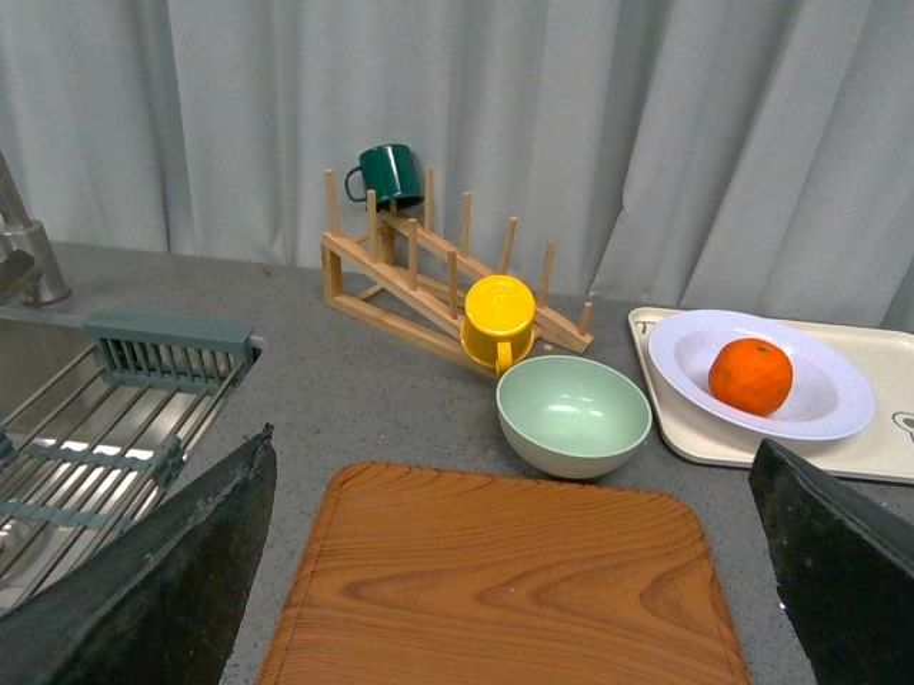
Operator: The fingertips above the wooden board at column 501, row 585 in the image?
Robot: Yes.
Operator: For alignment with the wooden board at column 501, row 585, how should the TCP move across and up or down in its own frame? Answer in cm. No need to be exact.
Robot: Right by 2 centimetres and down by 28 centimetres.
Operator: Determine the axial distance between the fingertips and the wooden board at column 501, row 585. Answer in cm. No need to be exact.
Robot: 19 centimetres.
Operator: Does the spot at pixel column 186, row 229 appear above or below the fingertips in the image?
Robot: Above.
